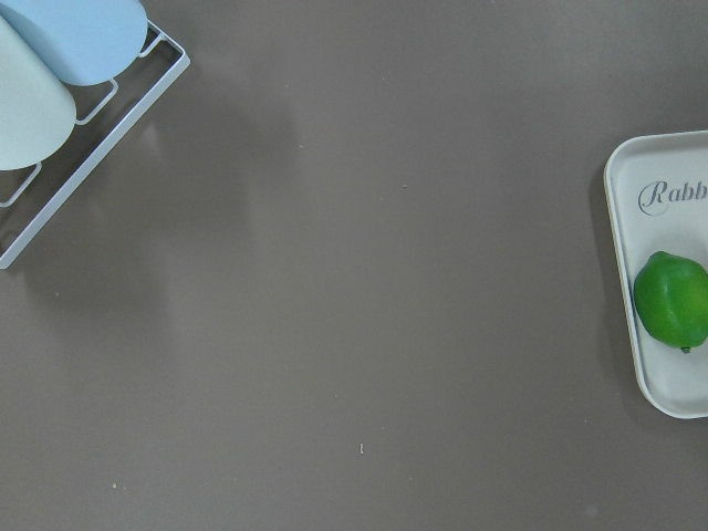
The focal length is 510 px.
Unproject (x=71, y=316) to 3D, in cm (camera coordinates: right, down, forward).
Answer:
(-21.8, 3.7, 39.6)

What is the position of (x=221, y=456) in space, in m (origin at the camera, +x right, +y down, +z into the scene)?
(-0.099, 0.140, 0.384)

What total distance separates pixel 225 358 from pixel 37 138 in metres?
0.194

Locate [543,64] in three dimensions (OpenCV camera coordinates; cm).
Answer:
(15.6, -16.8, 42.3)

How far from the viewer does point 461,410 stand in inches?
15.35

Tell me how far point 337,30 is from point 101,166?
0.727ft

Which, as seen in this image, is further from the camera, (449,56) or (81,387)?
(449,56)

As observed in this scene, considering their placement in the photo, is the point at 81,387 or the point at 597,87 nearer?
the point at 81,387

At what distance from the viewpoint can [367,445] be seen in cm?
38.6

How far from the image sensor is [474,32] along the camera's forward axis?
1.399 ft

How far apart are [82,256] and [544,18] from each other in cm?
42.2

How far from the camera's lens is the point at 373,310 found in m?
0.398

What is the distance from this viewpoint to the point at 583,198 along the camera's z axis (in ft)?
1.347

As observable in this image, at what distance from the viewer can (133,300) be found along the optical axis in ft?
1.305

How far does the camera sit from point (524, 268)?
40.3cm

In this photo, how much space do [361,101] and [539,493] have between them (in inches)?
13.14

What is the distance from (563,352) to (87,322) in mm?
366

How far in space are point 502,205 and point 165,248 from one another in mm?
268

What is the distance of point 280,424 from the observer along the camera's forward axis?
388 mm

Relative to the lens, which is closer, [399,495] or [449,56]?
[399,495]

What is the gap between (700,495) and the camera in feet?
1.261
